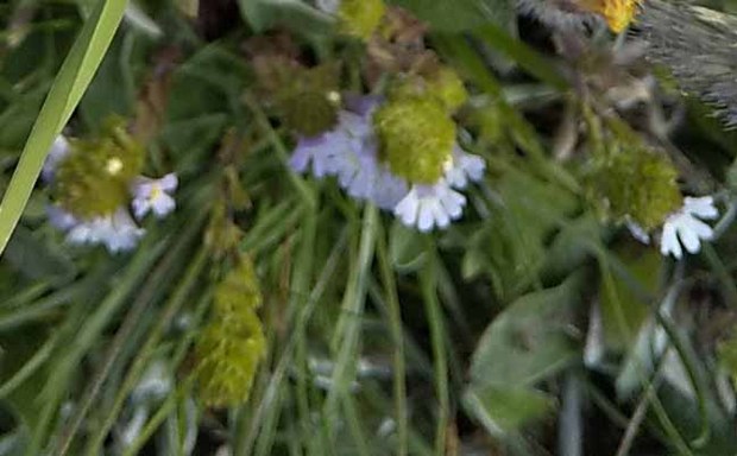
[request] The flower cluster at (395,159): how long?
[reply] 0.021 m
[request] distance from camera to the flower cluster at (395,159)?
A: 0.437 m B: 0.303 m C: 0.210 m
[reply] C
